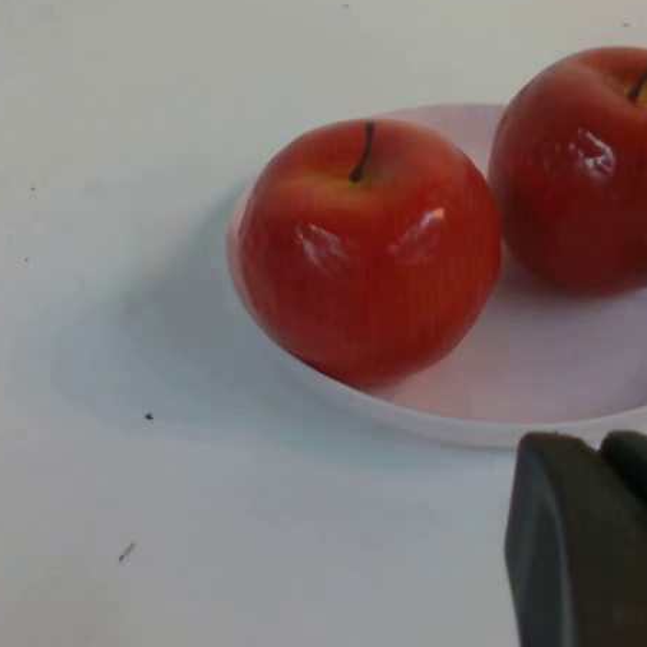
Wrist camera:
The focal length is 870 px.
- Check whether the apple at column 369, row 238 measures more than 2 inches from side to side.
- yes
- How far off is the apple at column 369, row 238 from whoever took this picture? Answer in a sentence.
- The scene depth at the apple at column 369, row 238 is 9.3 inches.
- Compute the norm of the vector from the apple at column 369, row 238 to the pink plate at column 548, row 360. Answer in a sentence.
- The vector from the apple at column 369, row 238 to the pink plate at column 548, row 360 has a length of 3.6 inches.
